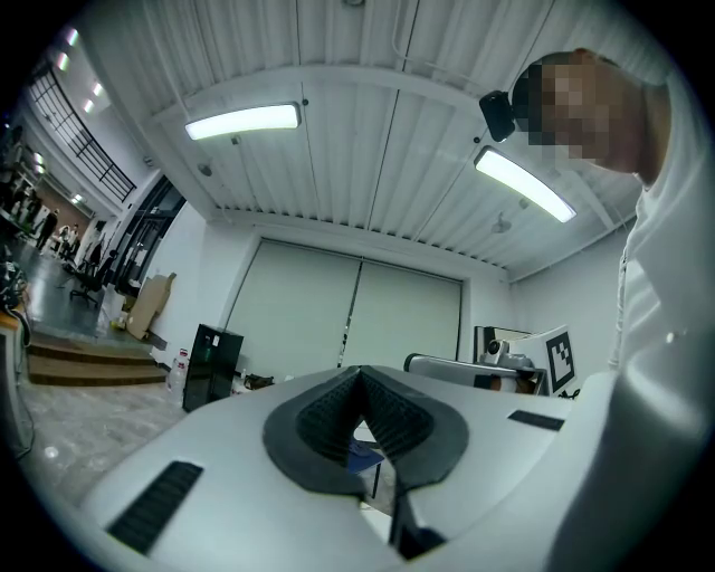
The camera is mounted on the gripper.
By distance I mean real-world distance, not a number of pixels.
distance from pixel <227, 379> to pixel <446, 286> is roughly 346 centimeters
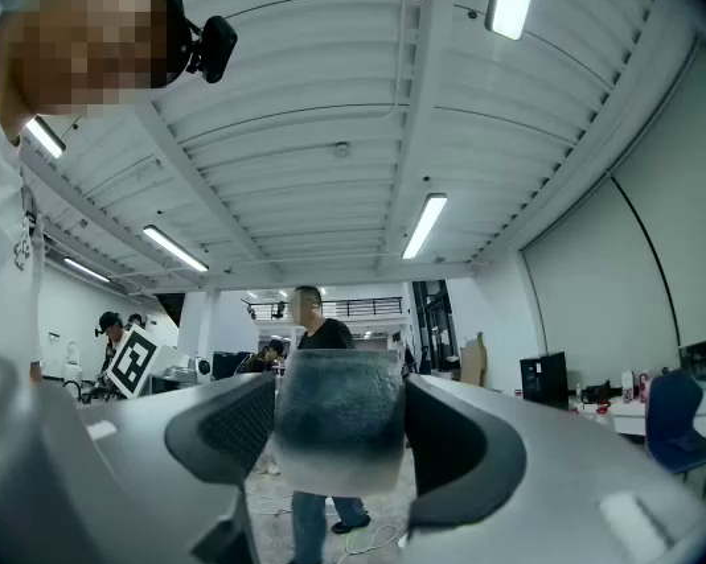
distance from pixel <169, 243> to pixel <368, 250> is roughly 283 centimeters
